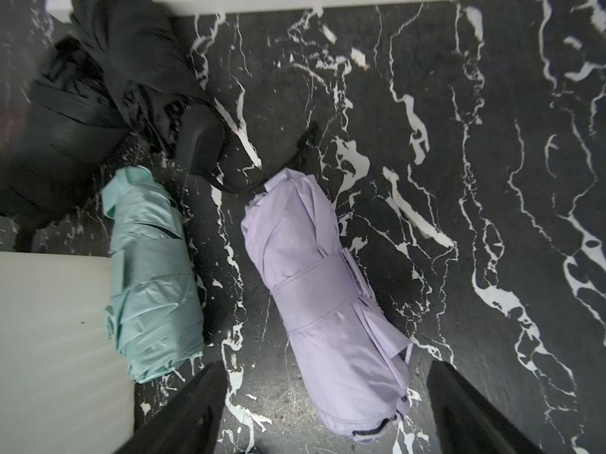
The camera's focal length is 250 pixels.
Question: How far ahead of the fingertips, along the gripper's axis, is the mint umbrella?
1. 18.4cm
2. 9.1cm
Answer: 2. 9.1cm

Question: Determine the left-right offset of the mint umbrella from the fingertips.
1. left 13.4cm
2. right 13.4cm
Answer: 1. left 13.4cm

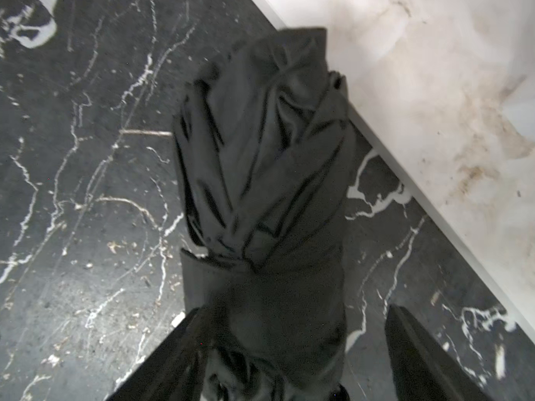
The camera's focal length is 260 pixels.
Question: How far ahead of the fingertips, along the gripper's axis, is the umbrella seen at (261, 162)?
Answer: 1.4cm

Question: Determine the left-right offset of the white stand seen at (461, 98) from the fingertips.
1. left 8.5cm
2. right 8.5cm
Answer: 2. right 8.5cm

